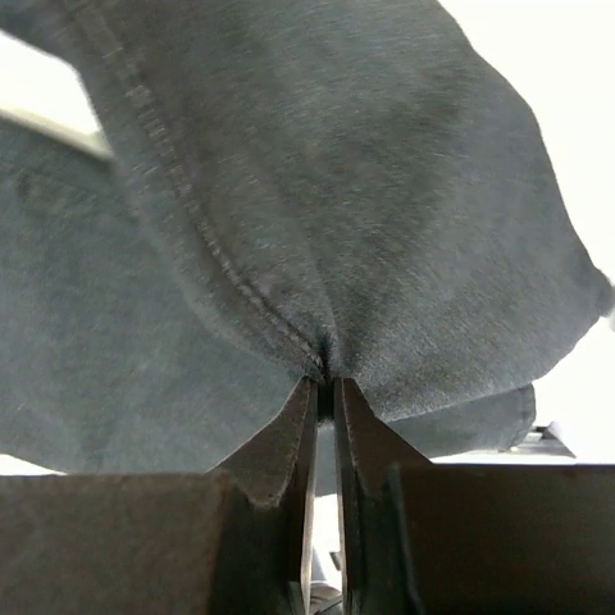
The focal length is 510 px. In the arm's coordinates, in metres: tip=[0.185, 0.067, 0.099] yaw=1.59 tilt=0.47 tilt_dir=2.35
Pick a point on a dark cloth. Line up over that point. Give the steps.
Dark cloth: pixel (327, 201)
Going straight down, the gripper lands at: (310, 370)
Offset right in the image ~ 0.025 m
Offset up in the image ~ 0.037 m
Image right, in the arm's axes = (cos(yaw), sin(yaw)) = (cos(1.59), sin(1.59)) = (-0.019, 1.000)
Image up, in the arm's axes = (-sin(yaw), cos(yaw)) = (-1.000, -0.019)
Move = offset right * image right + offset up * image up = 0.025 * (-0.019, 1.000) + 0.037 * (-1.000, -0.019) = (-0.037, 0.024) m
Goal = tip + move = (0.185, 0.067) + (-0.037, 0.024) = (0.148, 0.091) m
Distance to move = sqrt((-0.037)**2 + 0.024**2) = 0.044 m
Already lined up (within 0.02 m)? 0.044 >= 0.02, so no
